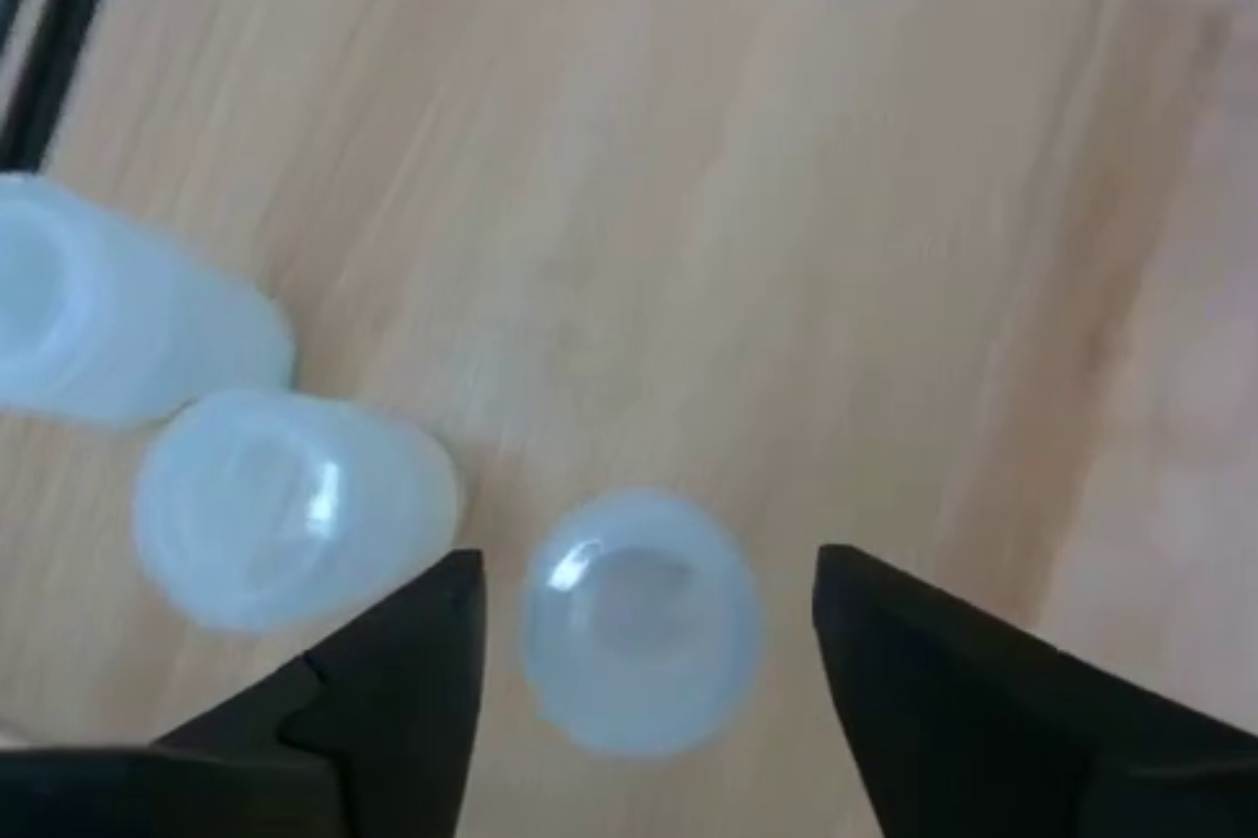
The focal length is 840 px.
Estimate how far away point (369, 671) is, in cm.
7.1
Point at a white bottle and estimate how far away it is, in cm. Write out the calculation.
Pixel: (68, 321)
Edges: (69, 415), (116, 214)
Apparent size = √((116 - 69)² + (415 - 214)²) = 206 px
Physical size ≈ 3.0 cm
Distance from the camera = focal length · physical size / apparent size = 840 · 3.0 / 206 = 12.2 cm
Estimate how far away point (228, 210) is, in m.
0.174
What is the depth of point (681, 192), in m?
0.165
